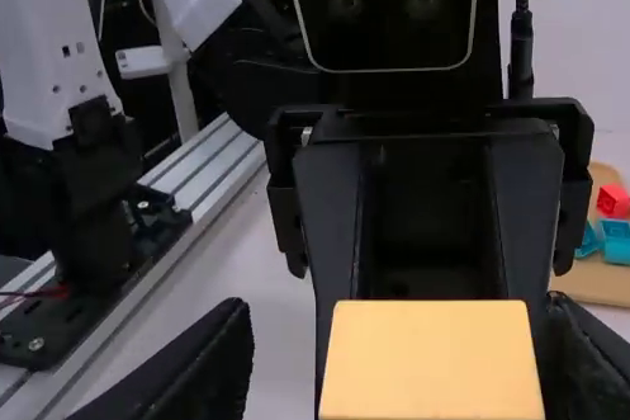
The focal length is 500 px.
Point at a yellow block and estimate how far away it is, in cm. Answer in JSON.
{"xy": [418, 369], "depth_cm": 7.5}
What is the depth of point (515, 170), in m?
0.128
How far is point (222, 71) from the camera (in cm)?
24.4
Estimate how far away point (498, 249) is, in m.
0.113
